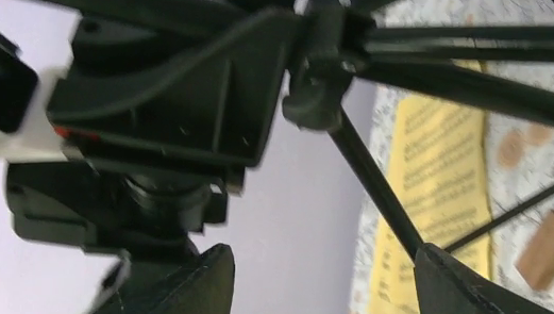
Between the spot at pixel (61, 97) and the spot at pixel (356, 211), how much farther out is the latter? No need to be exact. Answer: 60 centimetres more distance.
Which sits in front relative to the camera, the spot at pixel (409, 168) or the spot at pixel (380, 129)? Answer: The spot at pixel (409, 168).
Which lies at a shorter distance from the camera: the spot at pixel (340, 26) or the spot at pixel (192, 288)? Answer: The spot at pixel (192, 288) is closest.
What's the length of the vector from the spot at pixel (356, 211) to the spot at pixel (61, 97)? No need to be exact. Answer: Approximately 66 centimetres.
